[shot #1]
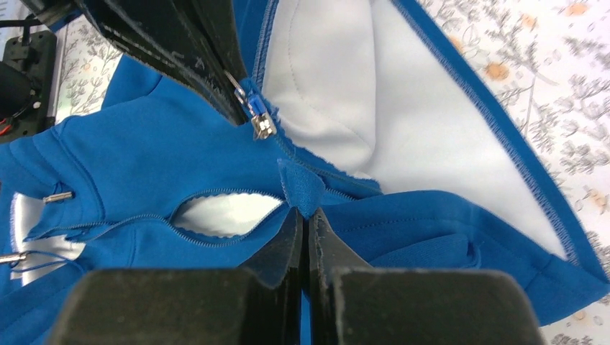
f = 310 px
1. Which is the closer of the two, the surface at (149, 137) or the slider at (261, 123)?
slider at (261, 123)
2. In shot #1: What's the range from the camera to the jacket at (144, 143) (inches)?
12.1
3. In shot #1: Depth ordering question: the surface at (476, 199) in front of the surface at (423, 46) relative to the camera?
yes
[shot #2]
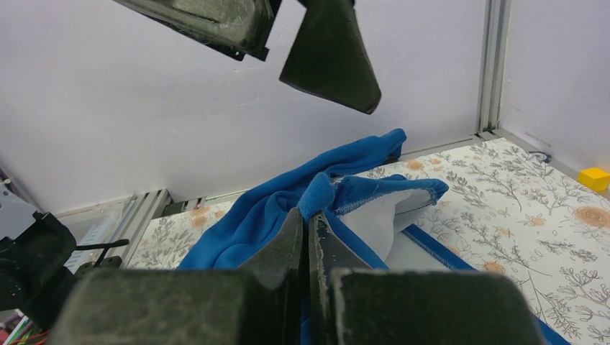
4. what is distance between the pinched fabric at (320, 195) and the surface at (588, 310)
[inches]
13.4
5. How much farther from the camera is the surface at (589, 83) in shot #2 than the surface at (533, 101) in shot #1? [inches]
5.8
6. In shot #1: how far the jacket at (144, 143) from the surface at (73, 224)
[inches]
4.4
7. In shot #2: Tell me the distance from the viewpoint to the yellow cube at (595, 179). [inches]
17.4
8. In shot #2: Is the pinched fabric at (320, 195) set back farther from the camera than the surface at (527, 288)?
no
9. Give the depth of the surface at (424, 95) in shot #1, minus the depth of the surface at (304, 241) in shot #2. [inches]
8.2
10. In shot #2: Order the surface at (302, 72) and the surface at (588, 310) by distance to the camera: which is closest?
surface at (302, 72)
